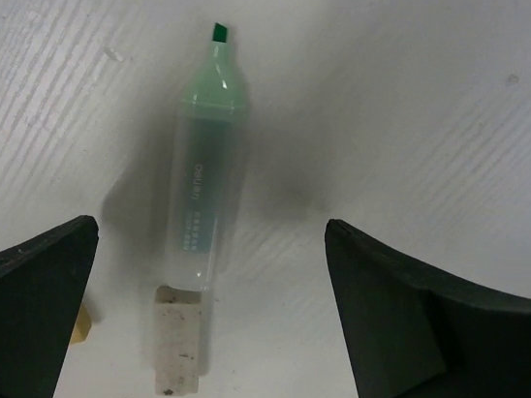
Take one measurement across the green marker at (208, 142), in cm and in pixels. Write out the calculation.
Actual size ≈ 10.9 cm
Edges: (191, 289), (223, 26)
Size in the image = √((223 − 191)² + (289 − 26)²) = 265 px
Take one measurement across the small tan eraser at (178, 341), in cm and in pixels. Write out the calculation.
Actual size ≈ 1.9 cm
Edges: (155, 341), (199, 341)
Size in the image = 199 − 155 = 44 px
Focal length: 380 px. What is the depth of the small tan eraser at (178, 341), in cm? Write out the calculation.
Depth = focal length × actual size ÷ size in the image = 380 × 1.9 ÷ 44 = 16.4 cm
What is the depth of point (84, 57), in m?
0.133
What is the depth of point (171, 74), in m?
0.136
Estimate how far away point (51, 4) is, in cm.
12.7
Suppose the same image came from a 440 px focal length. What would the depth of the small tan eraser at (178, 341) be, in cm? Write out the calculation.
Depth = focal length × actual size ÷ size in the image = 440 × 1.9 ÷ 44 = 19.0 cm
